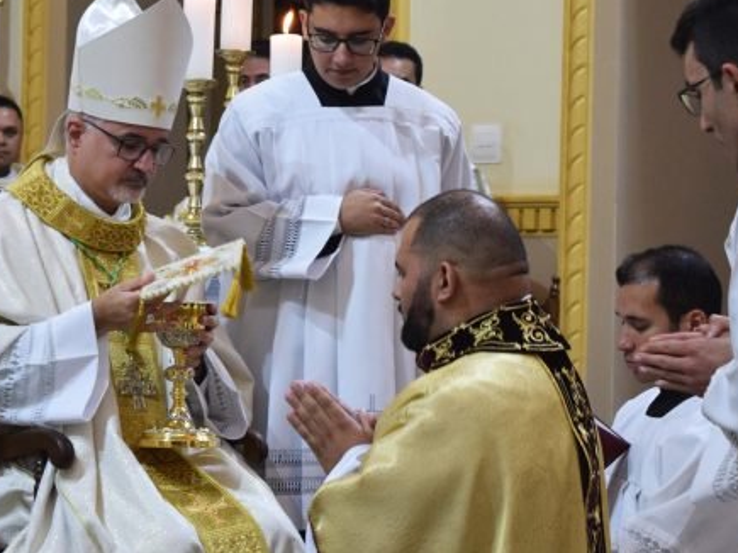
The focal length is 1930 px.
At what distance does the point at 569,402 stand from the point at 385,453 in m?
0.33

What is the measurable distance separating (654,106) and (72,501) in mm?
3665

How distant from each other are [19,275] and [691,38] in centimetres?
184

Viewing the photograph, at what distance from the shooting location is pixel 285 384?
4746 mm

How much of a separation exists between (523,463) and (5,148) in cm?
495

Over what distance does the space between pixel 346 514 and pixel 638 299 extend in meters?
1.48

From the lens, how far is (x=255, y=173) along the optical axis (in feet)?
15.9

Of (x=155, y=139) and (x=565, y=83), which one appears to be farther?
(x=565, y=83)

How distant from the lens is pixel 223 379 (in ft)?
14.9

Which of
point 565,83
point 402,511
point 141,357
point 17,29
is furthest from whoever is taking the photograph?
point 17,29

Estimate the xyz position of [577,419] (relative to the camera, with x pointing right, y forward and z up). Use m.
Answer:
(0.33, 3.09, -0.23)

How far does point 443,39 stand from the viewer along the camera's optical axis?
7392 mm

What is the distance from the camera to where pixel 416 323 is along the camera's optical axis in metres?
3.10

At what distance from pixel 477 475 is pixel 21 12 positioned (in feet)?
21.2

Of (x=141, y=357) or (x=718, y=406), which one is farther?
(x=141, y=357)

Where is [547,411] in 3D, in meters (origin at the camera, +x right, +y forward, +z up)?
(0.28, 3.01, -0.21)

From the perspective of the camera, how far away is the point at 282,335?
4.78 m

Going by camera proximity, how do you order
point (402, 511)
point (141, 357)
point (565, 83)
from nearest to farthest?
point (402, 511), point (141, 357), point (565, 83)

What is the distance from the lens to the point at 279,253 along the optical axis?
4.67 m

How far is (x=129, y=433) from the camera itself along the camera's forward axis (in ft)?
14.6

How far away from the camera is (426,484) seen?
9.59 ft

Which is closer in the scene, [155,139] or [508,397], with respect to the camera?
[508,397]

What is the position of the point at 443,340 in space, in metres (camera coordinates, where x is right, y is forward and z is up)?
(0.12, 3.08, -0.10)
